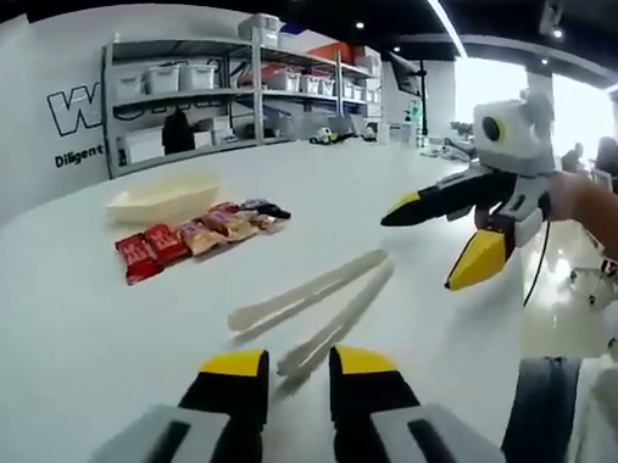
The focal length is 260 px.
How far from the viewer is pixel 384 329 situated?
15.0 centimetres

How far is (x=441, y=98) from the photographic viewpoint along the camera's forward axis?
4.437 metres

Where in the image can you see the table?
[61, 321]

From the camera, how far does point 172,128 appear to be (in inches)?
103.50

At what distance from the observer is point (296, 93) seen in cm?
317.5

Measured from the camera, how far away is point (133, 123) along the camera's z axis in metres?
2.443

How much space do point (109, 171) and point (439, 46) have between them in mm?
6377

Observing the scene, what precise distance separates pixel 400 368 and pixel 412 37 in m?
5.859

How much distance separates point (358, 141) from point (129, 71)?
8.796 ft

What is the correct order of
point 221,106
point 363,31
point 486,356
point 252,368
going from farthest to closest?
point 363,31
point 221,106
point 486,356
point 252,368

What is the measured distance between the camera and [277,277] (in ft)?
0.684

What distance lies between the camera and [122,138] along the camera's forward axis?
2.050 m

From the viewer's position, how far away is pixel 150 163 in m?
2.112

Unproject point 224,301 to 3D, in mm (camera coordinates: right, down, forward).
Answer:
(-62, 52, 178)

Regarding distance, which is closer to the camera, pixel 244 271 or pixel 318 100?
pixel 244 271

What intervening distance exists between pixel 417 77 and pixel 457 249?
2.323 metres

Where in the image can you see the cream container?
(162, 199)

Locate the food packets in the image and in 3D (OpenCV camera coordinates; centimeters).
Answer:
[194,239], at (-11.7, 0.8, 24.4)

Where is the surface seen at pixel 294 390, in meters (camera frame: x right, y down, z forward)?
(-0.007, 0.080, 0.112)

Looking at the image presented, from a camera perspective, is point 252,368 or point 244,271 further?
point 244,271
